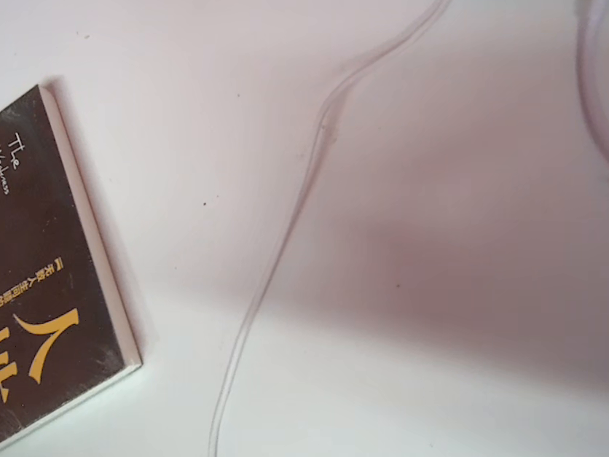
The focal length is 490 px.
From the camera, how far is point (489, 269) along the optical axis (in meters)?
0.19

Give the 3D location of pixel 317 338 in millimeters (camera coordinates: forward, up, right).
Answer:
(193, -40, 3)

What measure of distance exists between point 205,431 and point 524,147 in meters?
0.16

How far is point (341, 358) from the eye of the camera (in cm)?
19.0

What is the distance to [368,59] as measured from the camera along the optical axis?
217 mm

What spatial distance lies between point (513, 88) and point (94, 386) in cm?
19.9

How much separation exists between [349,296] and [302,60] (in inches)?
3.98

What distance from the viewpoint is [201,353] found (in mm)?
200

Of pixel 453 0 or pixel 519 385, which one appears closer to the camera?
pixel 519 385

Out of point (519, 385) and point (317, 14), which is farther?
point (317, 14)

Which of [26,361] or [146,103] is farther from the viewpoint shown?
[146,103]

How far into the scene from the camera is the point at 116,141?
23.5cm

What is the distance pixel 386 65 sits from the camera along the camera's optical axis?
0.705 feet

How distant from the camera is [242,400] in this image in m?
0.19

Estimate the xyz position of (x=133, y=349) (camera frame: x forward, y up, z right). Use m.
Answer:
(0.203, -0.049, -0.075)

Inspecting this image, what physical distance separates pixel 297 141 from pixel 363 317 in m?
0.07

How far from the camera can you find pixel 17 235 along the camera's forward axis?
0.22m

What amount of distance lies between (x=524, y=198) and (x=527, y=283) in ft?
0.10

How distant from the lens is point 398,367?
0.608 feet

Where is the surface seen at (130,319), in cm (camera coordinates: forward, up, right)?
(21.0, -3.8, -7.9)

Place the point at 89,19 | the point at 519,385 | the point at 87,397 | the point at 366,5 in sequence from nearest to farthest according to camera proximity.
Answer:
1. the point at 519,385
2. the point at 87,397
3. the point at 366,5
4. the point at 89,19

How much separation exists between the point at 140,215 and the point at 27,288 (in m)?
0.06

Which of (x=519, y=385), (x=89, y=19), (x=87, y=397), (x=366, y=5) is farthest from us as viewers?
(x=89, y=19)
